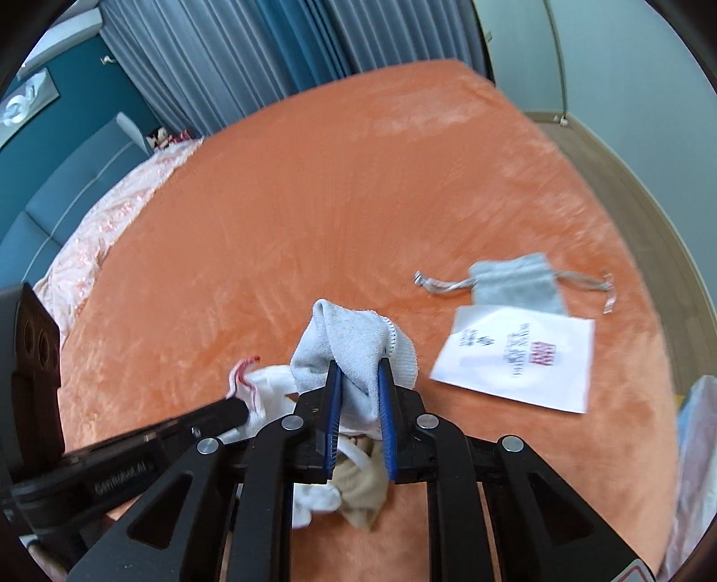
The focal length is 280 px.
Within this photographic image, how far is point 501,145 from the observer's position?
1.040ft

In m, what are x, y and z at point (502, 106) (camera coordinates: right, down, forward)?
(0.278, -0.383, 0.393)

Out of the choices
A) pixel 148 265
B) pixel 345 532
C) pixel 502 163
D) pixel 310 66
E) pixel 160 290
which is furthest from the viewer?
pixel 310 66

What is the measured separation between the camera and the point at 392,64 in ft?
3.850

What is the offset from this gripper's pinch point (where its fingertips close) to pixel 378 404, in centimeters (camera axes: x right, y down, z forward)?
(0.6, 0.5, -2.2)

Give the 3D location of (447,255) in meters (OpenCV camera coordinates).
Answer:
(0.078, -0.041, 0.242)

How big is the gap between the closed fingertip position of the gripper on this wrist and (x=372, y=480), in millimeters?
71

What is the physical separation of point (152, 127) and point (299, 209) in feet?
7.408

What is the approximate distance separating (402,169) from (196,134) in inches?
84.77

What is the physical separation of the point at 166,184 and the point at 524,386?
4.654 ft

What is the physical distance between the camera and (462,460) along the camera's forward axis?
0.061 metres

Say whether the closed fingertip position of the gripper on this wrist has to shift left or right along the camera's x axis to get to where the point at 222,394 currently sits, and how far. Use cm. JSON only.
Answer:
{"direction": "left", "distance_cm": 13.7}

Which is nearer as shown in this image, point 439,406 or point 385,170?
point 439,406

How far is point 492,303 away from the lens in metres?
0.191

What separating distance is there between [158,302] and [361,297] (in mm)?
370

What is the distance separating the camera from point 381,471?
14.8 centimetres

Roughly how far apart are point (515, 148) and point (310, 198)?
0.305 meters

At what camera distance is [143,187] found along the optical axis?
1014mm

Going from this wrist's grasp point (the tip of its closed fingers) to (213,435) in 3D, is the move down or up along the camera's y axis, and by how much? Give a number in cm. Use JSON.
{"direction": "down", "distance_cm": 3.5}

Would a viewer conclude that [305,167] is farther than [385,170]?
Yes

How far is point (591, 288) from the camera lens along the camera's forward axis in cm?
17.4

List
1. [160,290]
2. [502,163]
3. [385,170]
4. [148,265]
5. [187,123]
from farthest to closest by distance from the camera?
1. [187,123]
2. [148,265]
3. [160,290]
4. [385,170]
5. [502,163]

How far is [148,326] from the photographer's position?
0.360 metres

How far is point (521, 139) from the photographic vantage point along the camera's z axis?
31.4cm

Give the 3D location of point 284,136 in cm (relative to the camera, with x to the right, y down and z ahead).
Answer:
(-20.2, -43.8, 62.8)

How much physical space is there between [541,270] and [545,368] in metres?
0.081

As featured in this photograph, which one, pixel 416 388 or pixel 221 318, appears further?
pixel 221 318
